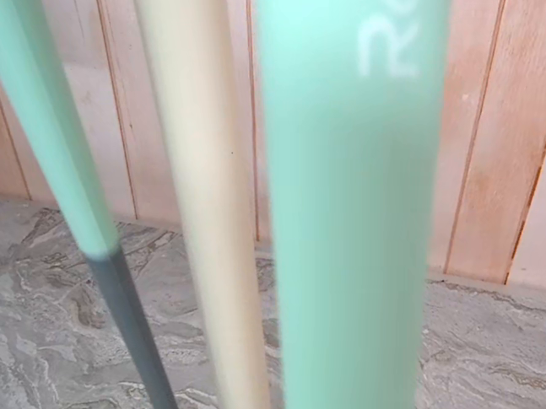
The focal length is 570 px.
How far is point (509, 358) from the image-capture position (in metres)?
0.482

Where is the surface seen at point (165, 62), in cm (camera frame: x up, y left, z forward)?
(2.7, 2.2, 13.1)

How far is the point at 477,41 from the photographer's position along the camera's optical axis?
48.8 centimetres

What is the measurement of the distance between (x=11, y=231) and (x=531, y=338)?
0.562 metres

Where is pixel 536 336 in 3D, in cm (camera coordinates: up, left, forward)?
(-11.6, -25.2, 50.2)

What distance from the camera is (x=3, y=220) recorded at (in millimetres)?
689

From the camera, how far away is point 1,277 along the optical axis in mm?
611

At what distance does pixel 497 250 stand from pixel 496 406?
0.172 meters

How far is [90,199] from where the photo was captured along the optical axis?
140 millimetres

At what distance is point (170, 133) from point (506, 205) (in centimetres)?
47.1

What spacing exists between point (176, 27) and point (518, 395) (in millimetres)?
439

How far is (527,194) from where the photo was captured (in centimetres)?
52.7

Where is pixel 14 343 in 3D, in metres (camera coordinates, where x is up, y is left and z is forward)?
(-0.121, 0.230, 0.536)

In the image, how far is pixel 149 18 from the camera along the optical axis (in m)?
0.128

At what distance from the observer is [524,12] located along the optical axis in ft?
1.525

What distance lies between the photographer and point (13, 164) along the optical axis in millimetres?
729
